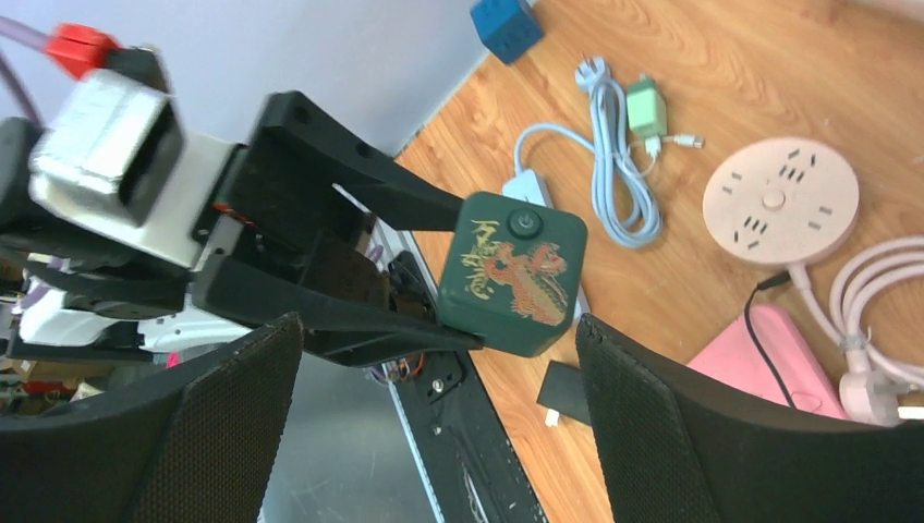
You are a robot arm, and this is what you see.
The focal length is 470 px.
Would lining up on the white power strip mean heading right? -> Yes.
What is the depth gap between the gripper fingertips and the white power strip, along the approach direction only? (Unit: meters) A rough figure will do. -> 0.30
